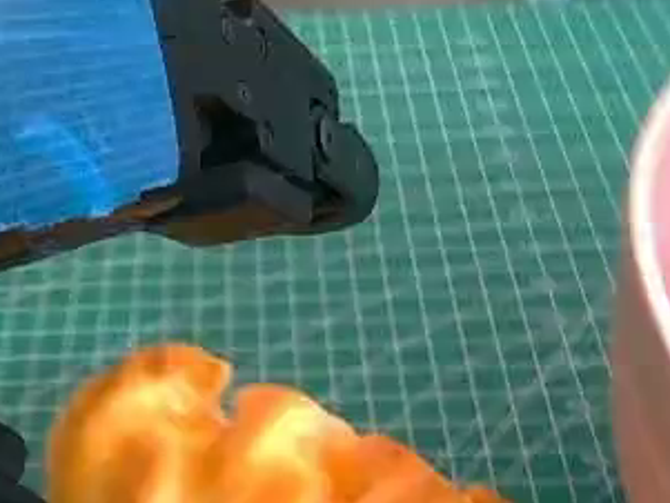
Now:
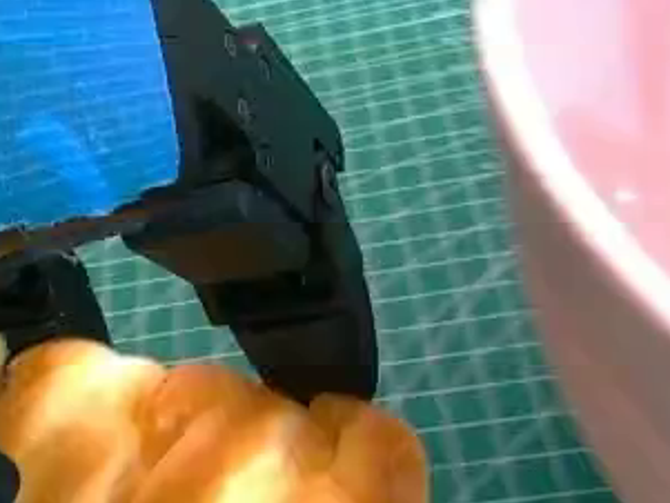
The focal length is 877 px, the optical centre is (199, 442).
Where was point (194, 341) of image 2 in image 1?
hidden
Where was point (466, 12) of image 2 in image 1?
[517, 131]
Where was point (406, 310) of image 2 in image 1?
[467, 405]
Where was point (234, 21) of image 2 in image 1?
hidden
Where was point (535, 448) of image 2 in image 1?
out of view
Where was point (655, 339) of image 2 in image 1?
out of view
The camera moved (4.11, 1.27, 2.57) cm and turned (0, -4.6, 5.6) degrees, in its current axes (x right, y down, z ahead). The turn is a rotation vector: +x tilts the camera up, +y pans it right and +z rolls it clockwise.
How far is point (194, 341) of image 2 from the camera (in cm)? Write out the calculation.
Same point in image 1: hidden, so can't triangulate
Depth by eye ≈ 20.9 cm
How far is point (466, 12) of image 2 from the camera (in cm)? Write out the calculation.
Same point in image 1: (517, 131)
Lens distortion: small
With the camera's turn undone = (517, 131) rotated by (0, 4.6, -5.6) degrees = (566, 87)
Disparity in x = 566 − 466 = 100 px
Pixels from centre = 566 − 199 = 367 px
Depth = (focal length × move right − pixels from centre × move ahead) ÷ disparity = (877 × 4.11 − 367 × 2.57) ÷ 100 = (3604.47 − 943.19) ÷ 100 = 2661.28 ÷ 100 = 26.6 cm
